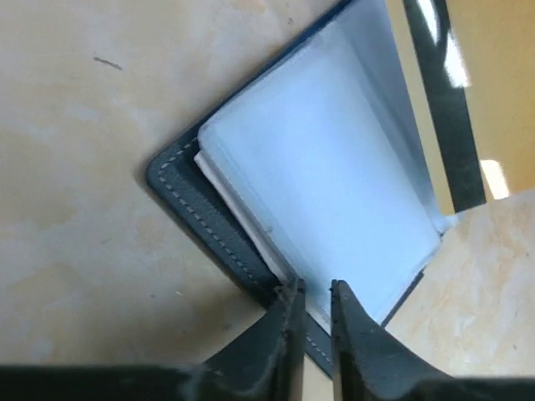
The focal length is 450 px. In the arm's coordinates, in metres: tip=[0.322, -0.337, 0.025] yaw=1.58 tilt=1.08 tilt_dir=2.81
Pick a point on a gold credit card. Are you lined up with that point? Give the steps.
Gold credit card: pixel (500, 88)
Where the gripper would land if lowered straight down: (314, 290)
Error right in the image: about 0.049 m
Error up in the image: about 0.068 m
Image right, in the arm's axes = (cos(yaw), sin(yaw)) = (cos(1.58), sin(1.58)) = (-0.009, 1.000)
Image up, in the arm's axes = (-sin(yaw), cos(yaw)) = (-1.000, -0.009)
Move = error right * image right + error up * image up = 0.049 * (-0.009, 1.000) + 0.068 * (-1.000, -0.009) = (-0.068, 0.048) m
Target = tip + move = (0.322, -0.337) + (-0.068, 0.048) = (0.254, -0.289) m
Length of the move = sqrt((-0.068)^2 + 0.048^2) = 0.083 m
Lined up (within 0.02 m)? 0.083 >= 0.02, so no
